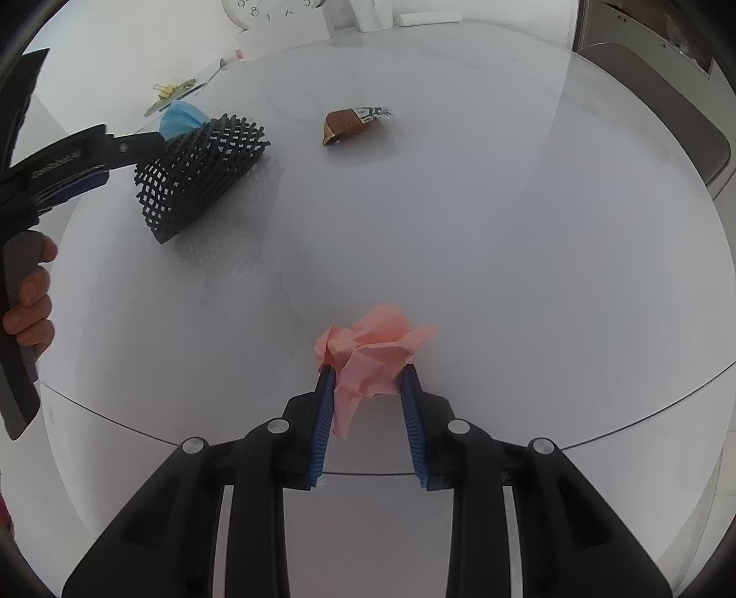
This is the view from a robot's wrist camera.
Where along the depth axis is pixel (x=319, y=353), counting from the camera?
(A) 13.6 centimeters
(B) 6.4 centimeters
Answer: A
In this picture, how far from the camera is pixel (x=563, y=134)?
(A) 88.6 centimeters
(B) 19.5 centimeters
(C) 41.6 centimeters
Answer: B
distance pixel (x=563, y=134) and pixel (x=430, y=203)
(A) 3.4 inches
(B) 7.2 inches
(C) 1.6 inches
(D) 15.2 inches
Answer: B
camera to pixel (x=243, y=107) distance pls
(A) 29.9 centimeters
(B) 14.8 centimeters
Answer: A
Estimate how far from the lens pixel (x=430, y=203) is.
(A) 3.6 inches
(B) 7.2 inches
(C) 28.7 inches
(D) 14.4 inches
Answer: B
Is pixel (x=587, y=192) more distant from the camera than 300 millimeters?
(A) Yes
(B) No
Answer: B
